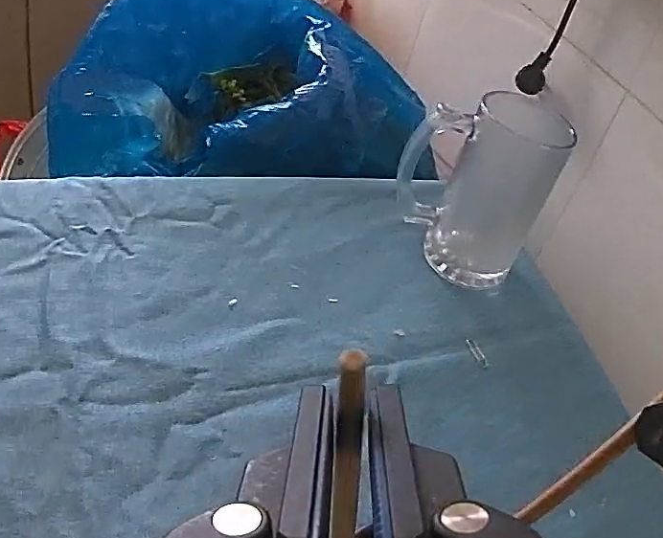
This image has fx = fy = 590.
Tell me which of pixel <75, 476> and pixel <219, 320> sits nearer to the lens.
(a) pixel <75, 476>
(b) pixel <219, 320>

(a) pixel <75, 476>

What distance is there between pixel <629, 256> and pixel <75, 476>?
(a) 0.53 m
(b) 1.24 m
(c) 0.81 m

(a) 0.53 m

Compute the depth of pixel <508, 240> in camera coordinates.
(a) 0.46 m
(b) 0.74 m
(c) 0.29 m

(a) 0.46 m

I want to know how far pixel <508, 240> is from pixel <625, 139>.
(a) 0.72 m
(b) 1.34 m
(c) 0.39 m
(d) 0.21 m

(d) 0.21 m

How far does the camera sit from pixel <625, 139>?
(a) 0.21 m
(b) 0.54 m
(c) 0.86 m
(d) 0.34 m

(b) 0.54 m

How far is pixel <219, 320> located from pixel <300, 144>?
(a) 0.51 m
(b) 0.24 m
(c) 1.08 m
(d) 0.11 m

(b) 0.24 m

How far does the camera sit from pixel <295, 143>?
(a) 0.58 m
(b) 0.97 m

(a) 0.58 m

